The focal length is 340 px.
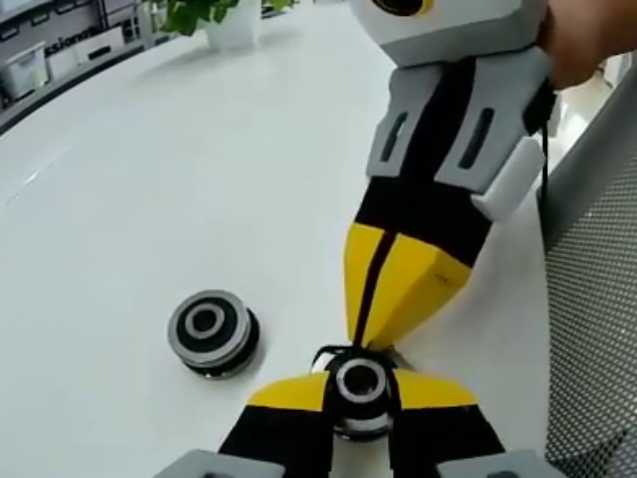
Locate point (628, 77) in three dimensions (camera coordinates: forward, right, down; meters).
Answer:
(0.145, 0.211, -0.112)

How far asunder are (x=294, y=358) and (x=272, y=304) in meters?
0.035

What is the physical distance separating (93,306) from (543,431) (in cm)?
26.0

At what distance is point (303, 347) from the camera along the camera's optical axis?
6.32 inches

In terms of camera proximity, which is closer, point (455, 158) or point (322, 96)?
point (455, 158)

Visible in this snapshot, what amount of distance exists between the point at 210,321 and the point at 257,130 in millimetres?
239

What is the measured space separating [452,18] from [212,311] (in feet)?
0.527

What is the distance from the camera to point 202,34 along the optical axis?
105.0 cm

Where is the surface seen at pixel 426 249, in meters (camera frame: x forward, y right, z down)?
(0.114, 0.037, 0.004)

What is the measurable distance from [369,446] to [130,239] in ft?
0.697

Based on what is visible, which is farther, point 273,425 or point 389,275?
point 389,275

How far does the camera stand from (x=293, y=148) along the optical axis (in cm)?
30.2

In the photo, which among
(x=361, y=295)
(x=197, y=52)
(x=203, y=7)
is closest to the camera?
(x=361, y=295)

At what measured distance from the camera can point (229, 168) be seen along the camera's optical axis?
0.290m

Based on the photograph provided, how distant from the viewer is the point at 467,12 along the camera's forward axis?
0.301ft

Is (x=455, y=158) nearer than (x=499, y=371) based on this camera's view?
Yes

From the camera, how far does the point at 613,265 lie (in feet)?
0.486

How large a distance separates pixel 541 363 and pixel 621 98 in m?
0.189

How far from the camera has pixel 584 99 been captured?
240.4 cm

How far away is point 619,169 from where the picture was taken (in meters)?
0.162

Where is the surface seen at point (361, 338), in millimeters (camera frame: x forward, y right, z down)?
(133, 16, 40)

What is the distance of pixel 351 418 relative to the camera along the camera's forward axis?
118 millimetres

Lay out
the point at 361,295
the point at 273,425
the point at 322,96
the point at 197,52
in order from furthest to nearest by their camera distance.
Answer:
1. the point at 197,52
2. the point at 322,96
3. the point at 361,295
4. the point at 273,425
